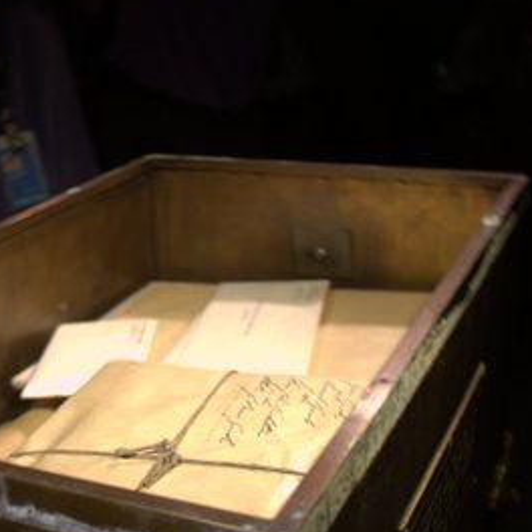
Q: Which is further into the scene, the aged paper document at (192,432) or pixel (343,228)?
A: Pixel (343,228)
Q: Pixel (397,216) or the string tied around papers: which one is nearer the camera?
A: The string tied around papers
Q: What distance is there between the string tied around papers at (168,450) and pixel (63,293)?
A: 1.3 feet
Q: So how far away from us is pixel (91,267) in this picture?
A: 4.1 feet
Q: Please compute the straight-line distance between pixel (397,216) and the aged paper document at (192,432).
A: 1.6 feet
Q: Judging from the image, how far is pixel (343,228) from pixel (91,267)?
A: 0.8 feet
Q: How far is pixel (63,293) from me, looking through this camera?
A: 3.9 feet
